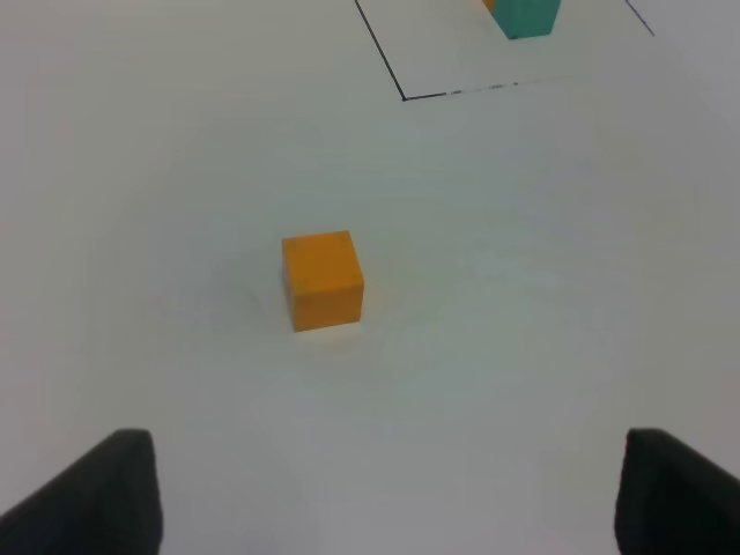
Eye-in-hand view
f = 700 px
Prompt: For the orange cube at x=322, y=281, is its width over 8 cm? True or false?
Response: False

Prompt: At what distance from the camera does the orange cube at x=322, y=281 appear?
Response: It's 38.1 cm away.

